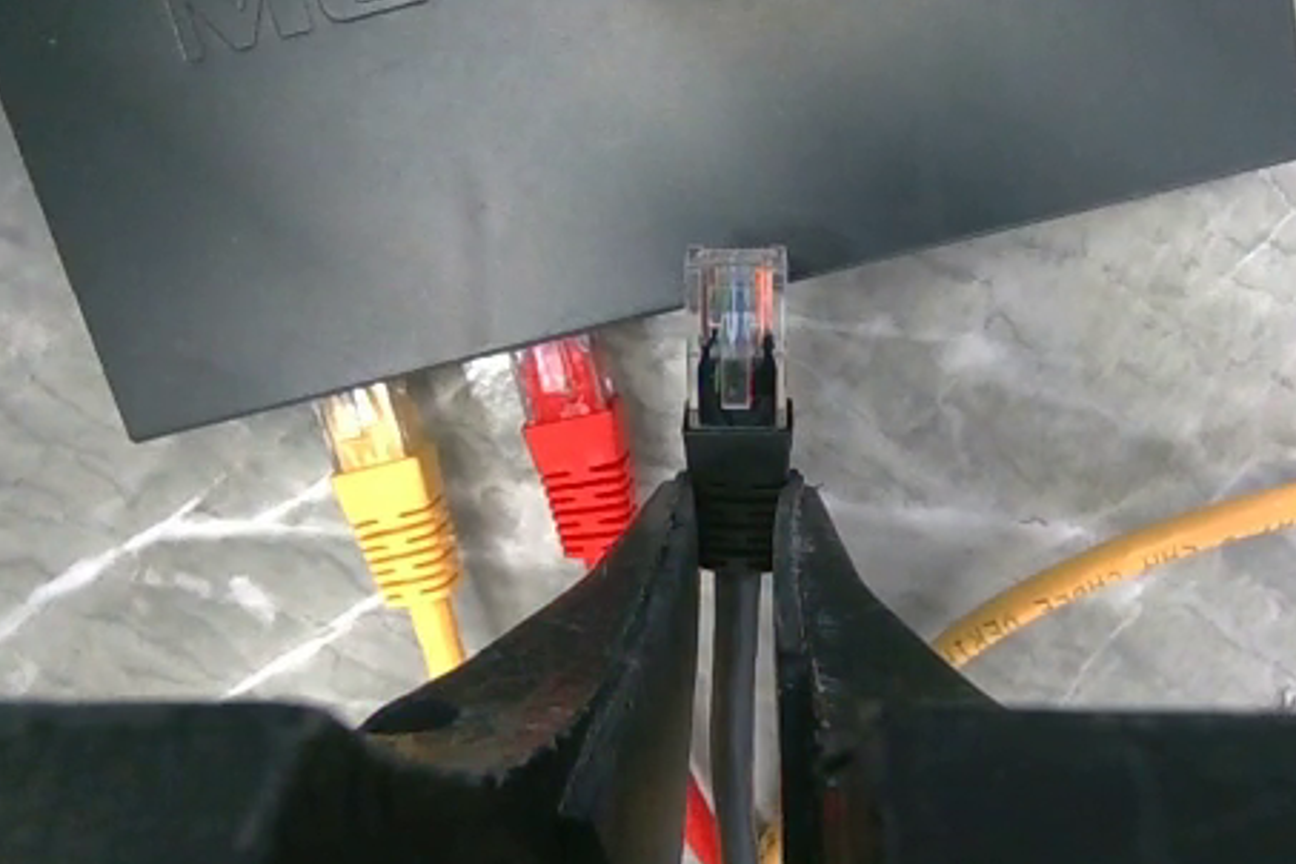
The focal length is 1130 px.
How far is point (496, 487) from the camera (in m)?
0.18
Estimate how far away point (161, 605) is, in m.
0.18
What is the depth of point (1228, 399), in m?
0.17
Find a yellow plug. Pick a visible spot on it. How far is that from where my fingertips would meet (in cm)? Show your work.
Where the fingertips would meet: pixel (736, 508), depth ≈ 14.9 cm
Yellow plug: pixel (390, 476), depth ≈ 15.7 cm
Ahead = object depth − fingertip depth = 15.7 − 14.9 = 0.8 cm
Right of the fingertips ≈ -4.9 cm
Down from the fingertips ≈ -0.3 cm
Straight-line distance = √(ahead² + right² + down²) = √(0.8² + (-4.9)² + (-0.3)²) = 5.0 cm
